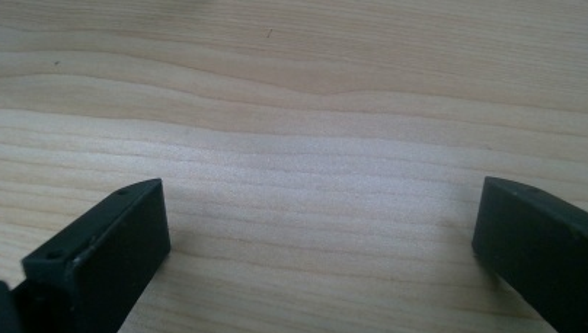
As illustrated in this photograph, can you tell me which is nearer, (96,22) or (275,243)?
(275,243)

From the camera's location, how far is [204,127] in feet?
0.513

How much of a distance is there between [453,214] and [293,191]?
71mm

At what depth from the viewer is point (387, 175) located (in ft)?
0.484

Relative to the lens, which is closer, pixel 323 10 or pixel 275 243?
pixel 275 243

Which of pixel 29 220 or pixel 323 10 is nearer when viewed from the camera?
pixel 29 220

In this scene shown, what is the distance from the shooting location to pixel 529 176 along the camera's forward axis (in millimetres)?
146

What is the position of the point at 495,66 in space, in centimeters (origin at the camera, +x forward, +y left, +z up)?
(17.6, -11.2, 5.6)

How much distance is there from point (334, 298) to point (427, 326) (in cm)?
3.6

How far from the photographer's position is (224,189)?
14.4 centimetres

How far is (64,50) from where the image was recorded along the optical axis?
176 mm

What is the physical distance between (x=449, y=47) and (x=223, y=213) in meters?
0.155

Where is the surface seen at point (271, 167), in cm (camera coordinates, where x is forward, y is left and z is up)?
(14.8, 1.1, -0.1)

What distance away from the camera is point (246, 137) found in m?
0.155

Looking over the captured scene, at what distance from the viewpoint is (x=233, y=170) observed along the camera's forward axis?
0.484 feet

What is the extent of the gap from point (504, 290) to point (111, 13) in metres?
0.247

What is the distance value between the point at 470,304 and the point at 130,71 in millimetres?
195

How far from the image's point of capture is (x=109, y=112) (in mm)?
159

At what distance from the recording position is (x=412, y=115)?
161mm

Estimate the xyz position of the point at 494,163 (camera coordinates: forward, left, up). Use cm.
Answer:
(14.8, -9.4, 0.1)

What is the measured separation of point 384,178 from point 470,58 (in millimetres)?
93
